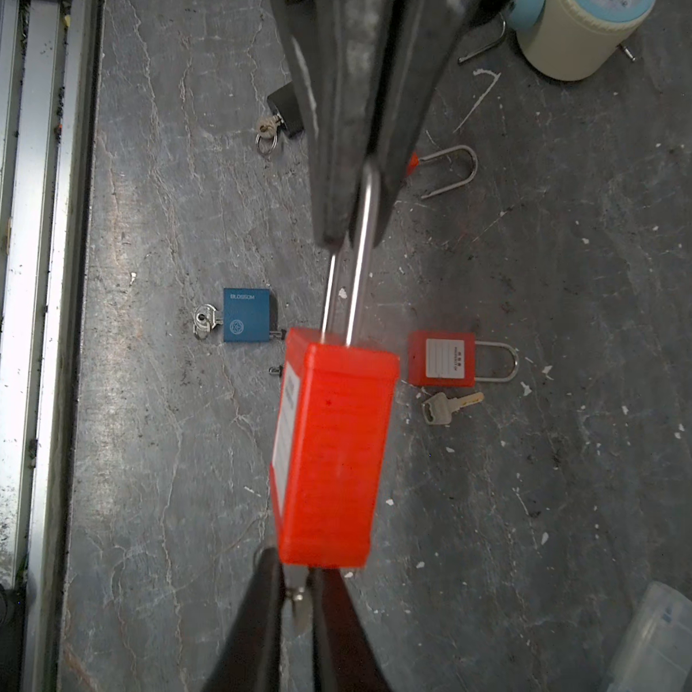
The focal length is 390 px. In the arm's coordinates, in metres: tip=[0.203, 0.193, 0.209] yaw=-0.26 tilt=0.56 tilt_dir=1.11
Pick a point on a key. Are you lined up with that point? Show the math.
Key: pixel (438, 407)
Where the gripper would land: (259, 439)
Error right in the image ≈ 0.140 m
Error up in the image ≈ 0.021 m
Image right, in the arm's axes = (cos(yaw), sin(yaw)) = (cos(-0.26), sin(-0.26)) = (0.966, -0.257)
Image up, in the arm's axes = (-sin(yaw), cos(yaw)) = (0.257, 0.966)
Move = error right · image right + error up · image up = 0.140 · (0.966, -0.257) + 0.021 · (0.257, 0.966) = (0.141, -0.016) m
Target = tip + move = (0.203, 0.193) + (0.141, -0.016) = (0.344, 0.177) m
Distance to move = √(0.141² + (-0.016)²) = 0.142 m
Lined up (within 0.02 m)? 0.142 ≥ 0.02, so no
